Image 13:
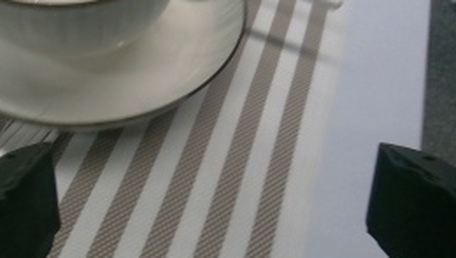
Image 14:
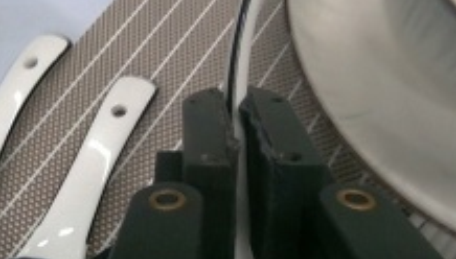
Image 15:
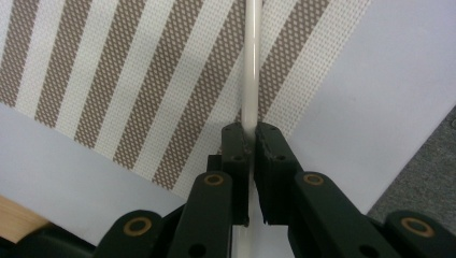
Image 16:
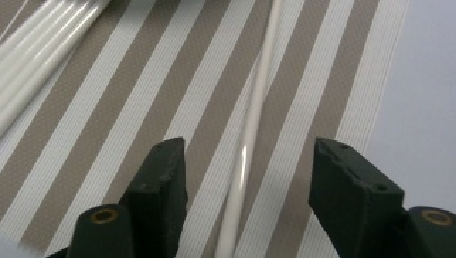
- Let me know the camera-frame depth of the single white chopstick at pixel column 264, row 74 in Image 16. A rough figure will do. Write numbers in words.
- fourteen centimetres
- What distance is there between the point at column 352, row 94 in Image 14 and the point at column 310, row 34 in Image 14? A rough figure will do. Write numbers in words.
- three centimetres
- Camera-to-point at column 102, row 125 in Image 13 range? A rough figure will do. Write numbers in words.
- sixteen centimetres
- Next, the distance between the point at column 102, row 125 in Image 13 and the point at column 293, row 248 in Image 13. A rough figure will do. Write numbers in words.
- eleven centimetres
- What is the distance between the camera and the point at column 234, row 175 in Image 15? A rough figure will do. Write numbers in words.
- seven centimetres
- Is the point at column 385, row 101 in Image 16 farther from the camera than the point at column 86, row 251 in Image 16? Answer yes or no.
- yes
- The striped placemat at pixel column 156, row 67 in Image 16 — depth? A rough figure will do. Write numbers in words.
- fourteen centimetres
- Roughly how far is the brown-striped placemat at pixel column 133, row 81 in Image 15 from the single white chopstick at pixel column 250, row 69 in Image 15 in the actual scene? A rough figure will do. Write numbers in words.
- five centimetres
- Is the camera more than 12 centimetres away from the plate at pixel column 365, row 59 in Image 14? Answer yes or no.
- yes
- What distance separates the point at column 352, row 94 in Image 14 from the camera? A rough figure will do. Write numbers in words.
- eighteen centimetres
